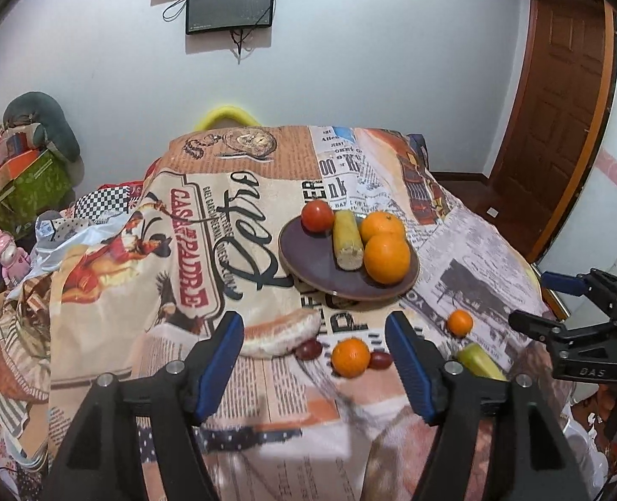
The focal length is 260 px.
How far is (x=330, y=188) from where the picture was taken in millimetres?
494

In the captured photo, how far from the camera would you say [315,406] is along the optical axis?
0.206 metres

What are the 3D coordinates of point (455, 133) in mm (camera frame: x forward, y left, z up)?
(1568, -1084, 869)

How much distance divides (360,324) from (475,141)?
2114 mm

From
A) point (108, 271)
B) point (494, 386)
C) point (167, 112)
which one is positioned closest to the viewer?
point (494, 386)

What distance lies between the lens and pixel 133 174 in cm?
118.4

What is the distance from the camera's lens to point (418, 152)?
1.370 m

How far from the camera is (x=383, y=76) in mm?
1191

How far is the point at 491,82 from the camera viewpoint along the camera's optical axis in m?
1.281

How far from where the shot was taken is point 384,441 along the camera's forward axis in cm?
17.7

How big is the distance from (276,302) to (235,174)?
291 millimetres

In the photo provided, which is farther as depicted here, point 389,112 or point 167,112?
point 389,112

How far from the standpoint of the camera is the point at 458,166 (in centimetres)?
180.8

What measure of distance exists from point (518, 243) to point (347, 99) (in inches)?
57.74

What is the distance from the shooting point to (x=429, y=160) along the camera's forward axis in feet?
5.587

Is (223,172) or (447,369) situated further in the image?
(223,172)

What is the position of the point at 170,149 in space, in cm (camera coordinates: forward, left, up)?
(54.3, 34.1, 24.7)

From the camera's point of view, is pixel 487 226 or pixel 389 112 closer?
pixel 487 226

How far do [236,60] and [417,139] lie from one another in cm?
109.0

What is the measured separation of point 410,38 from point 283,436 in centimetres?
171.2

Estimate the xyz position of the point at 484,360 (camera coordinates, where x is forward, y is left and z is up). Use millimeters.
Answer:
(215, -188, -119)

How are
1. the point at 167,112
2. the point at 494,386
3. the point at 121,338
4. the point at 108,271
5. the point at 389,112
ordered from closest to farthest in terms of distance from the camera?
the point at 494,386 < the point at 121,338 < the point at 108,271 < the point at 167,112 < the point at 389,112
